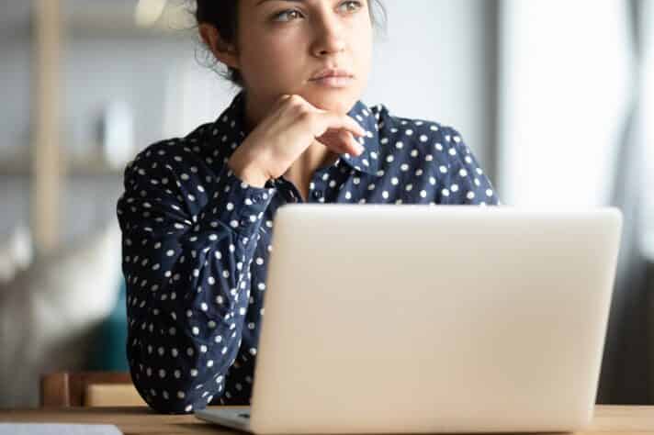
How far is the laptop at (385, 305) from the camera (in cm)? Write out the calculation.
Endpoints: (199, 412), (594, 409)
Actual span ≈ 36.1 cm
Span in pixels = √((594 − 199)² + (412 − 409)²) = 395 px
Focal length ≈ 3270 px
Distance = focal length × actual span ÷ span in pixels = 3270 × 36.1 ÷ 395 = 298.9 cm
